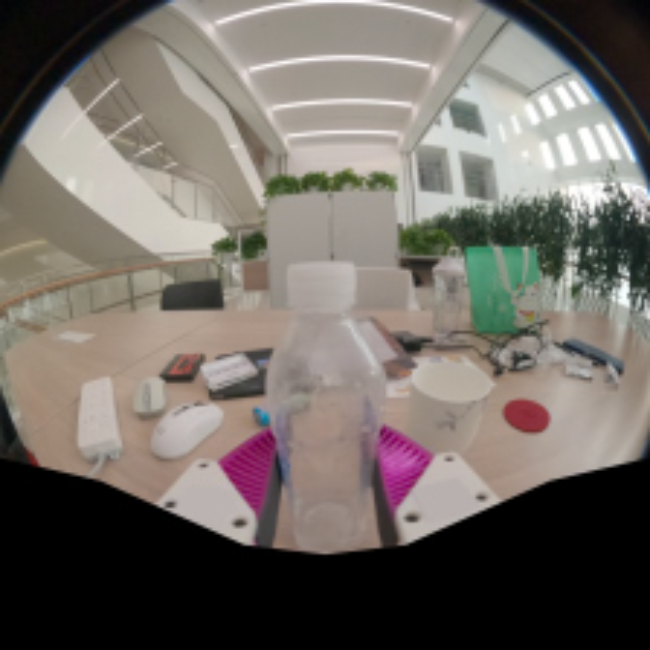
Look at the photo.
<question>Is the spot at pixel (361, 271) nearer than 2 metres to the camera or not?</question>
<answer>yes</answer>
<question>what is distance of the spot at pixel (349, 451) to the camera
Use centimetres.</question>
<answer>approx. 9.7 centimetres</answer>
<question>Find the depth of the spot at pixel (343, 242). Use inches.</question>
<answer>approx. 110.6 inches</answer>
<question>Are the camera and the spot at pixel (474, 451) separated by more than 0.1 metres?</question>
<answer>yes</answer>
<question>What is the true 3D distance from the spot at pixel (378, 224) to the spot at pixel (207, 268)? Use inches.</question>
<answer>approx. 149.6 inches</answer>
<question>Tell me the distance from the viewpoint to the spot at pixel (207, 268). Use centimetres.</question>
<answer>approx. 488.3 centimetres</answer>
